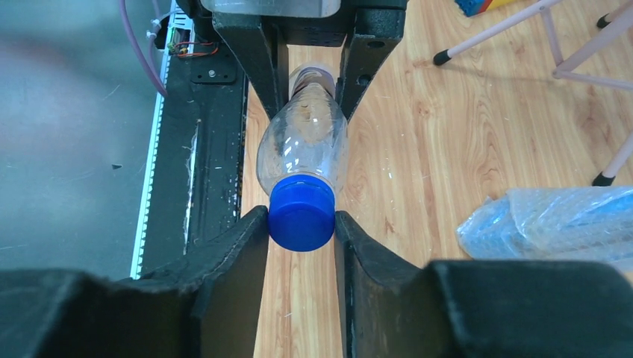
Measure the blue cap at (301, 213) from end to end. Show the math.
True size ≈ 3.4 cm
Edge pixels: (300, 251), (303, 175)
Size in pixels = √((303 - 300)² + (251 - 175)²) = 76 px
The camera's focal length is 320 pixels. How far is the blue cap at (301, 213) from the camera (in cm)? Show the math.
Depth = focal length × true size / size in pixels = 320 × 3.4 / 76 = 14.3 cm
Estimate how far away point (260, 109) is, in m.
0.489
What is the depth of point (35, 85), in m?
0.483
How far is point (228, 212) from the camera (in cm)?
43.6
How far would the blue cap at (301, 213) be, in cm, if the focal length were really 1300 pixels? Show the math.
Depth = focal length × true size / size in pixels = 1300 × 3.4 / 76 = 58.2 cm
